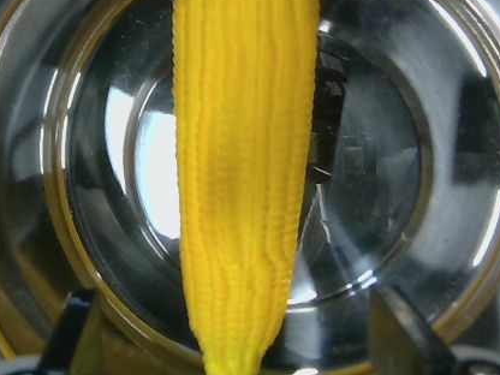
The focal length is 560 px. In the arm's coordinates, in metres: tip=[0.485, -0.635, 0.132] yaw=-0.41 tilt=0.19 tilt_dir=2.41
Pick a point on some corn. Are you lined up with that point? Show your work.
Corn: pixel (245, 11)
Going straight down, the gripper lands at: (245, 266)
Gap right in the image ≈ 0.004 m
Gap up in the image ≈ 0.088 m
Image right, in the arm's axes = (cos(yaw), sin(yaw)) = (cos(-0.41), sin(-0.41)) = (0.917, -0.399)
Image up, in the arm's axes = (-sin(yaw), cos(yaw)) = (0.399, 0.917)
Move = gap right × image right + gap up × image up = 0.004 × (0.917, -0.399) + 0.088 × (0.399, 0.917) = (0.039, 0.079) m
Goal = tip + move = (0.485, -0.635) + (0.039, 0.079) = (0.524, -0.556) m
Length of the move = √(0.039² + 0.079²) = 0.088 m
Lined up (within 0.02 m)? 0.088 ≥ 0.02, so no
